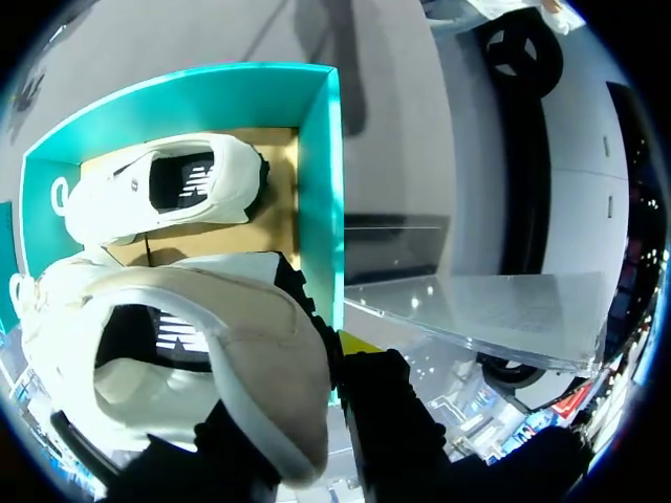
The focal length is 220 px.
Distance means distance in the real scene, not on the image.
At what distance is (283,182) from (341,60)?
8.49 inches

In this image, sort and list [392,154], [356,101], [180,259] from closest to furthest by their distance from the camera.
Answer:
1. [180,259]
2. [356,101]
3. [392,154]

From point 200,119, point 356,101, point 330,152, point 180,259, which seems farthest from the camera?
point 356,101

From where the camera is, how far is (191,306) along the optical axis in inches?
2.59

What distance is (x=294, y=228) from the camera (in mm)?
274

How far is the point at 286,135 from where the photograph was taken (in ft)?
0.802

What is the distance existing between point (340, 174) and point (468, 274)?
40.0 centimetres

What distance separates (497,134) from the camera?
14.13 inches

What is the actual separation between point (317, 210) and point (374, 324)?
244 millimetres

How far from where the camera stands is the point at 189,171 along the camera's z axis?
0.183 metres

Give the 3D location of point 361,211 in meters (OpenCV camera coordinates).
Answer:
(0.046, -0.055, 0.302)

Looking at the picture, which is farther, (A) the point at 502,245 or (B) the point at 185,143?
(A) the point at 502,245

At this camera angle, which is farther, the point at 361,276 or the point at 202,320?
the point at 361,276

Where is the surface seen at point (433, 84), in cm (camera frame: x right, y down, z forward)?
(19.5, -30.7, 28.8)

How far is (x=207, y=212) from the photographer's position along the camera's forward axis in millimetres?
153

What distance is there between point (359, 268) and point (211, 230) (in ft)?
0.686

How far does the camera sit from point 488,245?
40.7 centimetres

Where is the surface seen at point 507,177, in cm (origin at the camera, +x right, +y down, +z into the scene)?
(44.6, -18.1, 39.3)

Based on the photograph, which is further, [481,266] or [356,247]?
[481,266]

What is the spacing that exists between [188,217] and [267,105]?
0.125 metres

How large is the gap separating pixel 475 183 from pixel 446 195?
9.9 centimetres

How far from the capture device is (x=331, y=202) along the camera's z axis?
0.146 meters

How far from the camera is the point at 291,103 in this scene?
0.172m
